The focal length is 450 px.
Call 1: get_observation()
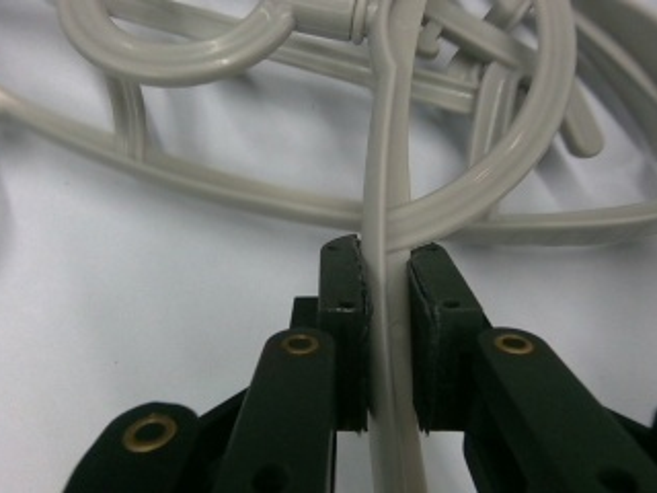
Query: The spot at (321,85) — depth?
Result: I'd say 15.5 centimeters.
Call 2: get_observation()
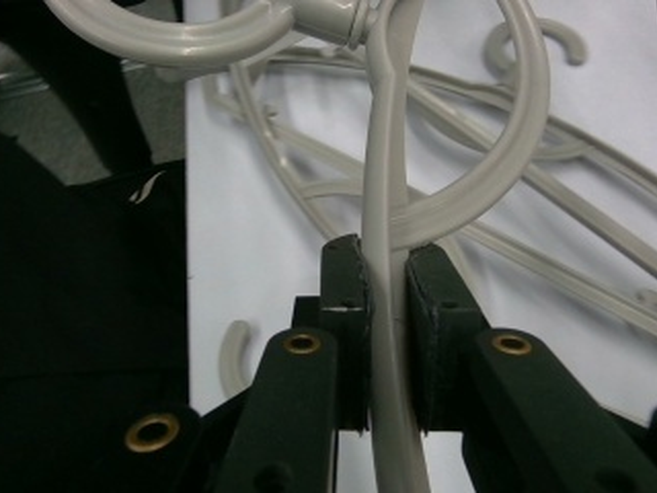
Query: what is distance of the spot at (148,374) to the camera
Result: Close to 28.4 centimeters.
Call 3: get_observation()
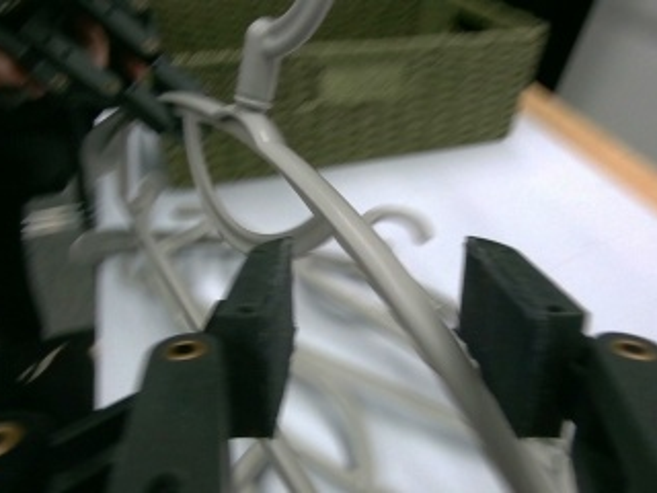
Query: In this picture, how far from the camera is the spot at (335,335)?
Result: Roughly 31.2 centimeters from the viewpoint.
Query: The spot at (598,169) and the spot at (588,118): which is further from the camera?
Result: The spot at (588,118), I'd say.
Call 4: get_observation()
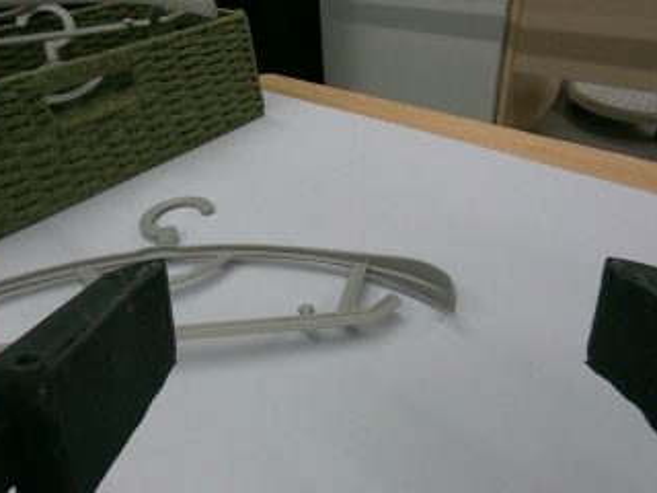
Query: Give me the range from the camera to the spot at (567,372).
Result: Approximately 24.4 centimeters.
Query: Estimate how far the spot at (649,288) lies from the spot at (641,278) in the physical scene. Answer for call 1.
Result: approx 0.4 centimeters
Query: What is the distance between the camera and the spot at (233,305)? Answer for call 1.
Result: 13.7 centimeters, roughly.
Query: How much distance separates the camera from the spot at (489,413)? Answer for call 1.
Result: I'd say 6.5 centimeters.
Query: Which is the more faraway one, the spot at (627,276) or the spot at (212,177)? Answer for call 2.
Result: The spot at (212,177) sits farther back.
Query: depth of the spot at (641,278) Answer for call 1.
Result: 13.3 centimeters, roughly.
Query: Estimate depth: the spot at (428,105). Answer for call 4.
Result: I'd say 160.4 centimeters.
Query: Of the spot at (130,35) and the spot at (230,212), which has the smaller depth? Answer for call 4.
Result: The spot at (230,212) is nearer.
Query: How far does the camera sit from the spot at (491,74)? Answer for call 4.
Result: Depth: 142.3 centimeters.
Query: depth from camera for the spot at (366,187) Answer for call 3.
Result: Around 43.7 centimeters.
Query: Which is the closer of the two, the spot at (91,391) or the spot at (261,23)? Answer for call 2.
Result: The spot at (261,23) sits closer.
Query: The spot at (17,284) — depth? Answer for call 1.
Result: 14.2 centimeters, roughly.
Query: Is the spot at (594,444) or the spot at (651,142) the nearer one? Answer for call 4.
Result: The spot at (594,444), by the look of it.
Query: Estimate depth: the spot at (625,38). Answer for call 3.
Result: Roughly 133.7 centimeters.
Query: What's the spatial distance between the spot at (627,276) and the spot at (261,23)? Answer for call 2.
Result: The distance is about 21.3 centimeters.
